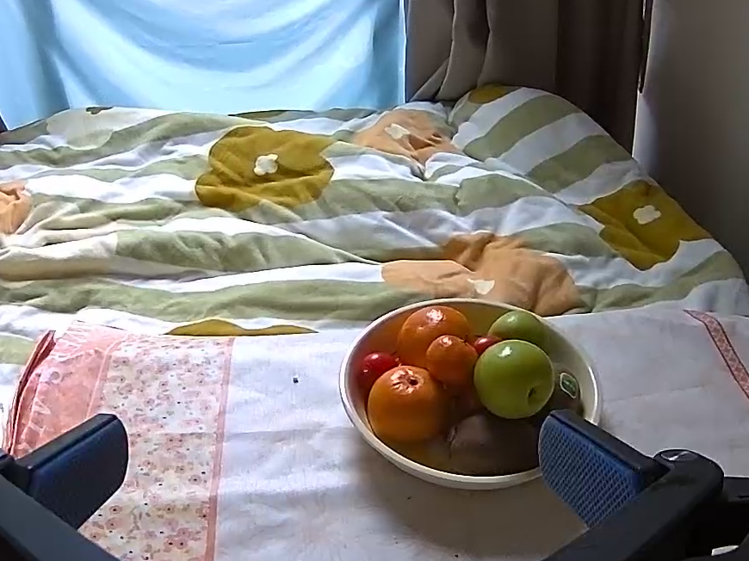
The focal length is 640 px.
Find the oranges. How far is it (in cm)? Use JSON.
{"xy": [408, 403], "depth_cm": 43.5}
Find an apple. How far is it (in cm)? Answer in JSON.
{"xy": [513, 377], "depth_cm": 40.6}
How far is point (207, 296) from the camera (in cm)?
92.6
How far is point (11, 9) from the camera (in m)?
1.48
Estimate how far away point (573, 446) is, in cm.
11.7
